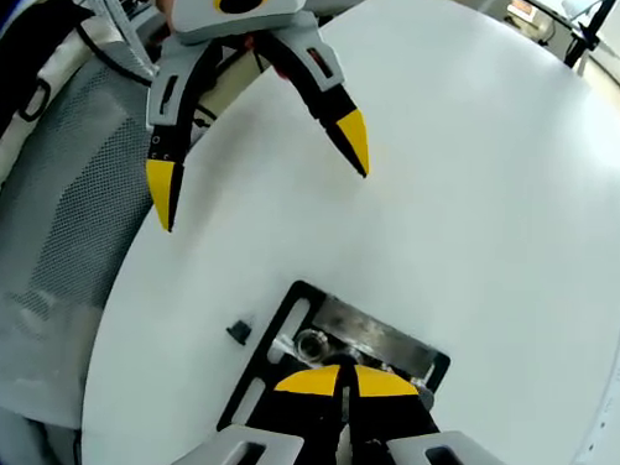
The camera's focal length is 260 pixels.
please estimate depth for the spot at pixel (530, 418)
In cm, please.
About 13.4 centimeters.

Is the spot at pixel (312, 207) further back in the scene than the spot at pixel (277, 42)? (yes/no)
Yes.

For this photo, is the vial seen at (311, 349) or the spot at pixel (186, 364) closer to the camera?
The vial seen at (311, 349).

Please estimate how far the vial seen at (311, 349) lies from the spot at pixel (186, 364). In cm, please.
About 13.2 centimeters.

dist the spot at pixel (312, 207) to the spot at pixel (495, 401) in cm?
About 24.0 centimeters.

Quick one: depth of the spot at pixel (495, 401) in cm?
About 15.0 centimeters.

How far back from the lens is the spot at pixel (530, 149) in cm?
About 21.9 centimeters.

